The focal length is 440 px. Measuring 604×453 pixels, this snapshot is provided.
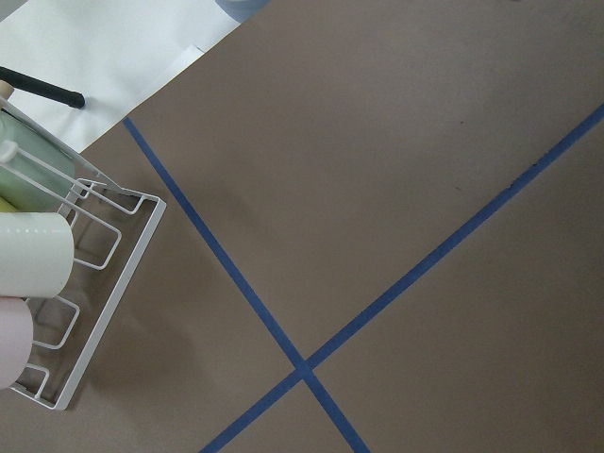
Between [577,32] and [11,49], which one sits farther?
[11,49]

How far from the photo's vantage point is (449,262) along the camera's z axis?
0.366 metres

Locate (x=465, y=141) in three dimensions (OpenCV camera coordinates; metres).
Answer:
(0.152, -0.082, 0.409)

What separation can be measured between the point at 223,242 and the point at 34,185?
173mm

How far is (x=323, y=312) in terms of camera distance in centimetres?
38.0

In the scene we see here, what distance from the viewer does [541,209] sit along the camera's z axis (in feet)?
1.189

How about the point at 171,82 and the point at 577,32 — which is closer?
the point at 577,32

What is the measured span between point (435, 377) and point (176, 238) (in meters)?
0.284

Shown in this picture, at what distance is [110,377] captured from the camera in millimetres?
413

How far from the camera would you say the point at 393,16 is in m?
0.500

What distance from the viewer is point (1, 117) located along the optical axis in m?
0.364

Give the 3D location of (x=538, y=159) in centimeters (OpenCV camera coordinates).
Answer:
(20.5, -6.1, 38.1)

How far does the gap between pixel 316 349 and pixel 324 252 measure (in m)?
0.087

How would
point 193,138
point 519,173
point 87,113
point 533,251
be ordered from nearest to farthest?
1. point 533,251
2. point 519,173
3. point 193,138
4. point 87,113

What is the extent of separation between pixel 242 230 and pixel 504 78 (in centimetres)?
29.5

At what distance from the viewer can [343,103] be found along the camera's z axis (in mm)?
469

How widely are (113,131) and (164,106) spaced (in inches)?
2.90

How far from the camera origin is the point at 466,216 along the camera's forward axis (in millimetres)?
378

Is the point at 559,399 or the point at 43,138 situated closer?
the point at 559,399

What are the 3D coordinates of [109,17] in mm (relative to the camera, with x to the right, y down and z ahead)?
(-378, -414, 856)

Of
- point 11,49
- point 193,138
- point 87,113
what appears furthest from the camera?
point 11,49

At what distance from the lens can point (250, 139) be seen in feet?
1.589

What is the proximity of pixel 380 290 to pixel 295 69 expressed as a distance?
28.3 centimetres
